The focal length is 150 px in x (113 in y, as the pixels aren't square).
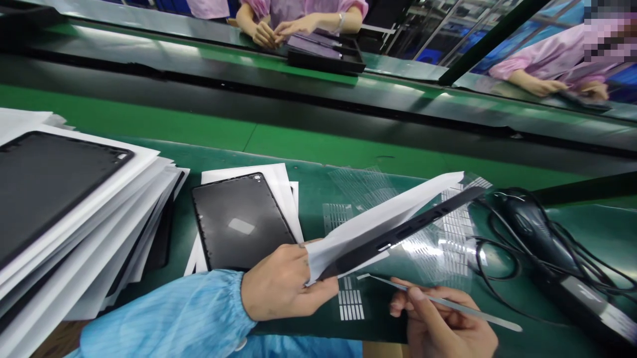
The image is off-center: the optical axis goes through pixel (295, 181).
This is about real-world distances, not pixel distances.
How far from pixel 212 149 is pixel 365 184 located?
331 mm

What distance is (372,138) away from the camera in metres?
0.472

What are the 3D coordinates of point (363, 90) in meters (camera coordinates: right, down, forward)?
(0.275, -0.493, 0.628)

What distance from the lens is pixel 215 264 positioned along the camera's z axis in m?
0.213

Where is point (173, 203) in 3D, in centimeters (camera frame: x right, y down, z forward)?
(-20.4, 4.8, 25.6)

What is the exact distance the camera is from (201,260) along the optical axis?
0.698 feet

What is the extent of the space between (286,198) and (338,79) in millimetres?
675

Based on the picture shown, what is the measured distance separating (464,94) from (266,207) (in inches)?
39.48

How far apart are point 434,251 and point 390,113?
49.0cm

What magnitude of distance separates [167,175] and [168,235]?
117mm

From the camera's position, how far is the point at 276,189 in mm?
277

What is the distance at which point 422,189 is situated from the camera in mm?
119

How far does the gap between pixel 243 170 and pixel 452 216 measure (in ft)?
1.402

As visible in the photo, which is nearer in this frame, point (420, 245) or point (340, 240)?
point (340, 240)

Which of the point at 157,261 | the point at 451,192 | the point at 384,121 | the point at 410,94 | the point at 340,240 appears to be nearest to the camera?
the point at 340,240

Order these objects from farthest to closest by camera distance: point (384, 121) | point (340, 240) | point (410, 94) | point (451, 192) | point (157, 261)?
point (410, 94) > point (384, 121) > point (451, 192) > point (157, 261) > point (340, 240)

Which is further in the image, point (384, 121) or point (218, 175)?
point (384, 121)

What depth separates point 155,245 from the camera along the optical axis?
0.709ft

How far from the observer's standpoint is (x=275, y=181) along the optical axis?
0.284 m

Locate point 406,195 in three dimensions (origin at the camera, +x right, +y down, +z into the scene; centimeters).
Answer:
(8.2, 1.4, 11.5)

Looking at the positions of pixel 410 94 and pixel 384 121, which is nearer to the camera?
pixel 384 121

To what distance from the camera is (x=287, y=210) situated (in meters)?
0.262

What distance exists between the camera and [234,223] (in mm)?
242
